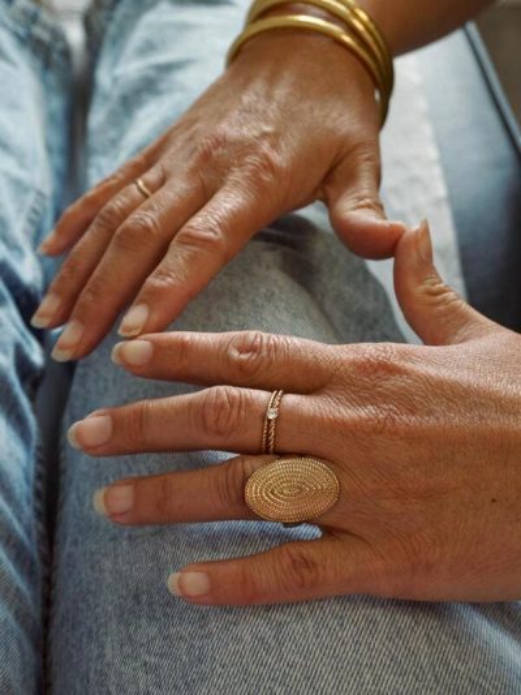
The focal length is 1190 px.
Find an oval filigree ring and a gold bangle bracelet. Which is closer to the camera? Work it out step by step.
Oval filigree ring: pixel (292, 489), depth ≈ 35.7 cm
Gold bangle bracelet: pixel (322, 30), depth ≈ 47.3 cm
Depths: 35.7 < 47.3
Closer to the camera: oval filigree ring
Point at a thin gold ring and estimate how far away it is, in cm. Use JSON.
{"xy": [271, 423], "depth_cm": 36.4}
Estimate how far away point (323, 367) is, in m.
0.375
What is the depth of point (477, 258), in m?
0.516
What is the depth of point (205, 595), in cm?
35.4
